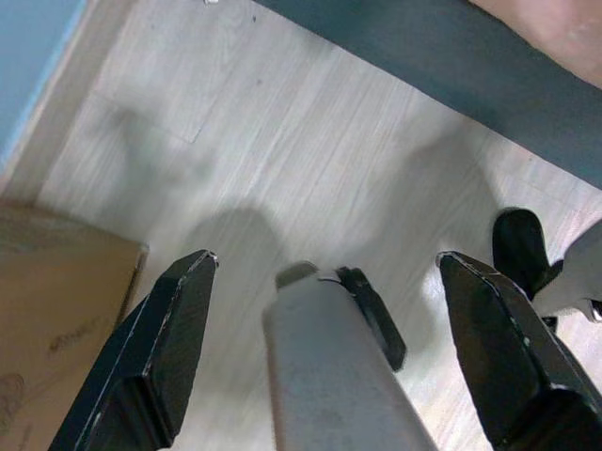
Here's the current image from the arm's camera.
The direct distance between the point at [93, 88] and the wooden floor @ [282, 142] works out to 29 cm.
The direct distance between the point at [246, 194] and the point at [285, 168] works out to 7 cm.
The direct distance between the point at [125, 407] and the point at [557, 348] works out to 8 cm.
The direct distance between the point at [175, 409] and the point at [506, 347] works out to 7 cm.
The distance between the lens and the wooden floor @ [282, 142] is 59 cm.
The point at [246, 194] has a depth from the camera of 59 cm.
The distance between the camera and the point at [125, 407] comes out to 7 cm.
